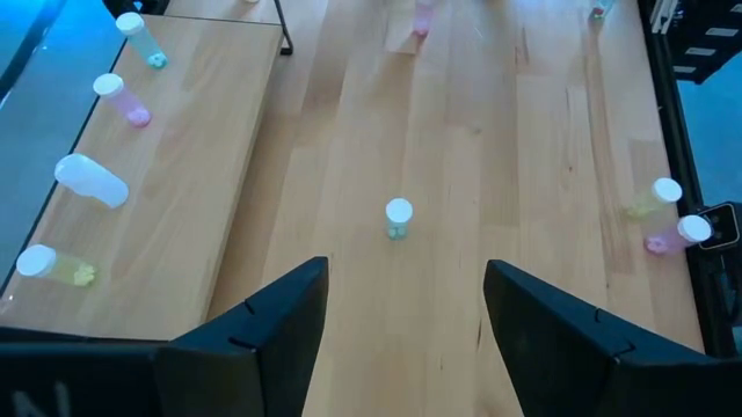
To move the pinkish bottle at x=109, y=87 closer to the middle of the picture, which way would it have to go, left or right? right
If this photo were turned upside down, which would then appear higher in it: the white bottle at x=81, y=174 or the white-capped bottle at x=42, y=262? the white-capped bottle
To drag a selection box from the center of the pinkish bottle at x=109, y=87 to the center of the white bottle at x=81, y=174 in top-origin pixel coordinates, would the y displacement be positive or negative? positive
